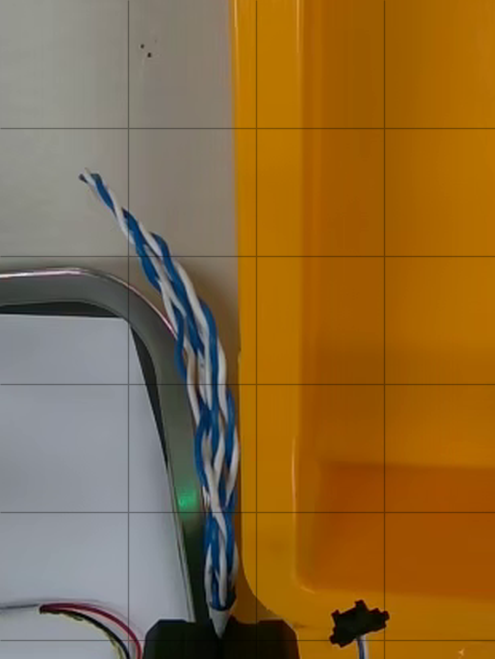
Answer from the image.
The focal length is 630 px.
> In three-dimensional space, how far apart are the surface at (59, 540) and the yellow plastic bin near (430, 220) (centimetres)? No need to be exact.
21 cm
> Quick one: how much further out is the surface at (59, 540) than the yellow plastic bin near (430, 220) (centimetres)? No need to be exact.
7 cm
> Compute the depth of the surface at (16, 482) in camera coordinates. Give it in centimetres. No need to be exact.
27 cm
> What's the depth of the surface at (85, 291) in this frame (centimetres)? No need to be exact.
20 cm
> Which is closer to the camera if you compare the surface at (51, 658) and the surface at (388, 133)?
the surface at (388, 133)
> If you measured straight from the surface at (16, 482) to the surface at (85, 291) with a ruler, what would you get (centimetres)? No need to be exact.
12 cm
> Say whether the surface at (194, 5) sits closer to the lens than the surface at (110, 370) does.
yes
